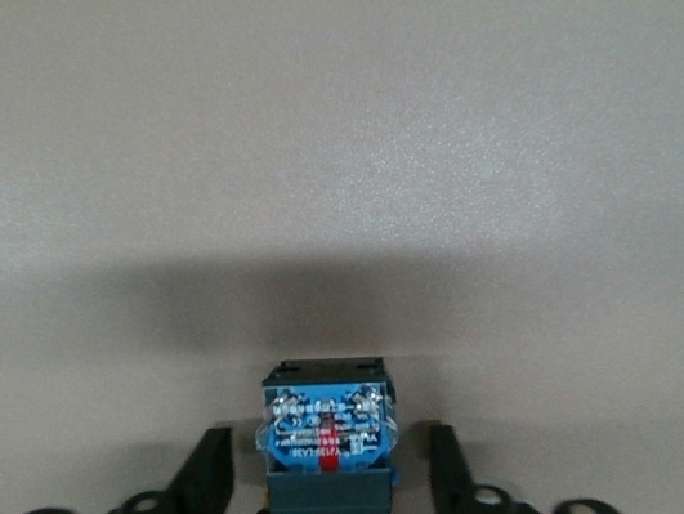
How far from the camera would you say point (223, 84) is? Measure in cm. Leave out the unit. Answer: 15.8
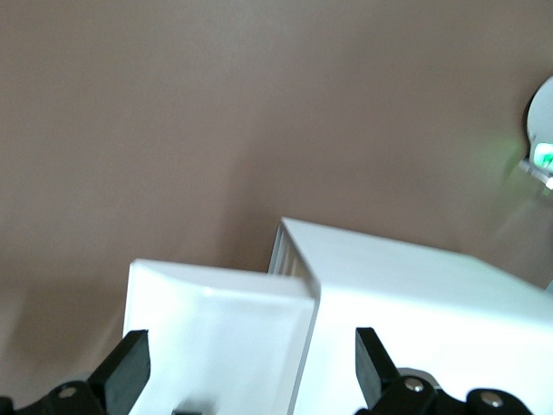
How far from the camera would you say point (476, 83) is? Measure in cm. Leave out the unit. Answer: 57.2
